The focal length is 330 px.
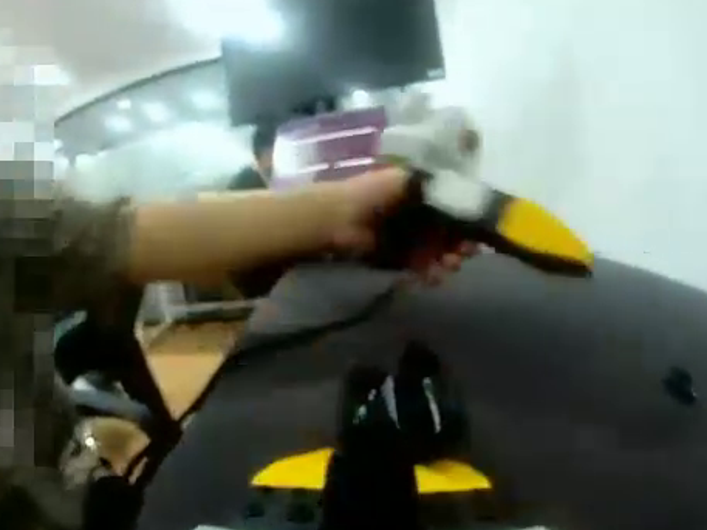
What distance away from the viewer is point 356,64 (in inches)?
25.03

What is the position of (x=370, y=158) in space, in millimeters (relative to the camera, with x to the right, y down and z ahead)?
(36, -246, 724)

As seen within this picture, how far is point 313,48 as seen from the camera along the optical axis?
670 mm

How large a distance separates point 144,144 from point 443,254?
294.6 cm

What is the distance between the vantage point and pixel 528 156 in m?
0.88

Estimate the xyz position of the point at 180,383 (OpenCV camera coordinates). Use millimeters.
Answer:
(-1003, 646, 1591)

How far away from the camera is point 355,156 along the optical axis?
29.20 inches

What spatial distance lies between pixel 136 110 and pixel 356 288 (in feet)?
9.89

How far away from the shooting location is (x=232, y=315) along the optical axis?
8.708 feet

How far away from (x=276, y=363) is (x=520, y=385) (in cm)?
16.1

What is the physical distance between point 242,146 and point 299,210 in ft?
7.93

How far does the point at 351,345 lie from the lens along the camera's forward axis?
242 millimetres

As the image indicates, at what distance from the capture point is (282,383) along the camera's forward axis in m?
0.19

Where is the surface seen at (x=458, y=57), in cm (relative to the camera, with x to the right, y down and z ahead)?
(45.5, -96.8, 122.7)

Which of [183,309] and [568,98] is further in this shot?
[183,309]

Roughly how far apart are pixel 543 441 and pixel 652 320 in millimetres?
247

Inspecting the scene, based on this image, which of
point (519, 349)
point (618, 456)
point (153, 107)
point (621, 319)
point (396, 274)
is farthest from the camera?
point (153, 107)

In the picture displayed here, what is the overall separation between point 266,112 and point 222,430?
83.9 cm

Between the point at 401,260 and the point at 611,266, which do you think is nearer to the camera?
the point at 401,260

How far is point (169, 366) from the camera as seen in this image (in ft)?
5.93

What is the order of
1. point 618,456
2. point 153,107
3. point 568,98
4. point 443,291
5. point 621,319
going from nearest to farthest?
point 618,456, point 621,319, point 443,291, point 568,98, point 153,107

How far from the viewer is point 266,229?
252 mm

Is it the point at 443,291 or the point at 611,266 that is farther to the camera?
the point at 611,266
